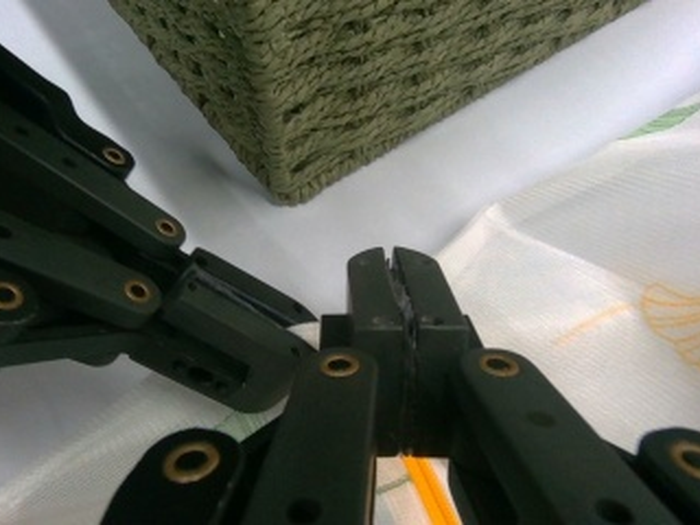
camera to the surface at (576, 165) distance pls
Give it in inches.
7 inches
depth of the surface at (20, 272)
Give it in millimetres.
67 millimetres
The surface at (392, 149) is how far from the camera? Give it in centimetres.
18 centimetres
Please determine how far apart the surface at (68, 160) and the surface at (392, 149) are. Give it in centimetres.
12 centimetres
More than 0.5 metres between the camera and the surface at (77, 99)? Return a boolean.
false
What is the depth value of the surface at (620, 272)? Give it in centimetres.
15 centimetres
